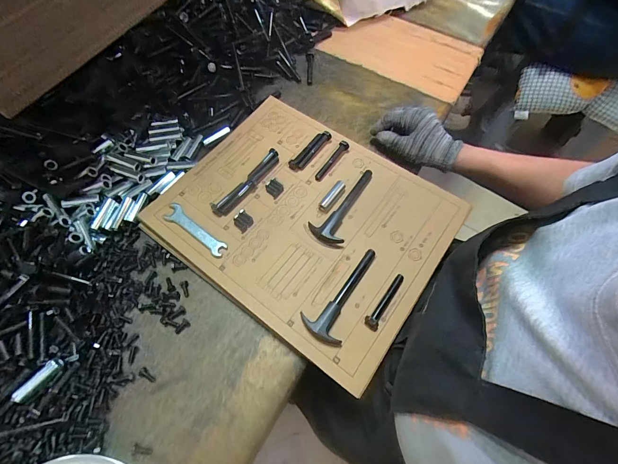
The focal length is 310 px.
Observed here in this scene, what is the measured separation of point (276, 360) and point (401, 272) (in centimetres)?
19.0

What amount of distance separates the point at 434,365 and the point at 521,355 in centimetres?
6.1

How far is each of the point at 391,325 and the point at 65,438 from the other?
0.368 m

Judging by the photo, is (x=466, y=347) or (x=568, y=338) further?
(x=466, y=347)

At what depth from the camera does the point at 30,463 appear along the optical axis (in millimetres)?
305

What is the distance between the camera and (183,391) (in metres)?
0.354

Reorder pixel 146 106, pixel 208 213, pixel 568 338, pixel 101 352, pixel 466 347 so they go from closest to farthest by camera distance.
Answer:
pixel 568 338, pixel 466 347, pixel 101 352, pixel 208 213, pixel 146 106

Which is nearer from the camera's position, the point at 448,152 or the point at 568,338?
the point at 568,338

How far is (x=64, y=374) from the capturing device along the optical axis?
0.330 m

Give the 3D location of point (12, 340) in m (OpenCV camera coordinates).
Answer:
(-0.320, 0.117, 0.330)

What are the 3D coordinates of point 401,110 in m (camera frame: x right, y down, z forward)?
(0.135, -0.178, 0.448)

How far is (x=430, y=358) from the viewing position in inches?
9.44

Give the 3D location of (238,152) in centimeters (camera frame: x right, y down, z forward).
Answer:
(-10.6, -12.0, 46.1)

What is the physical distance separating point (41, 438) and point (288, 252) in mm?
319

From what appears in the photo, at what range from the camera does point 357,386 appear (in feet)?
1.093

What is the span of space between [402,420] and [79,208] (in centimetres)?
47.0

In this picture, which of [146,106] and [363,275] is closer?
[363,275]

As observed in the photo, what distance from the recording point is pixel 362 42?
56.1cm

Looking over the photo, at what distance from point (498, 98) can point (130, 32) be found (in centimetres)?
129.2

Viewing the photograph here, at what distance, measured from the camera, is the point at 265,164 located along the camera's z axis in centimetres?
44.5

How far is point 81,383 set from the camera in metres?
0.334

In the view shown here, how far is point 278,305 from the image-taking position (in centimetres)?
37.2

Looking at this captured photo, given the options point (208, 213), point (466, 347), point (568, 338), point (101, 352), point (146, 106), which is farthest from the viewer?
point (146, 106)
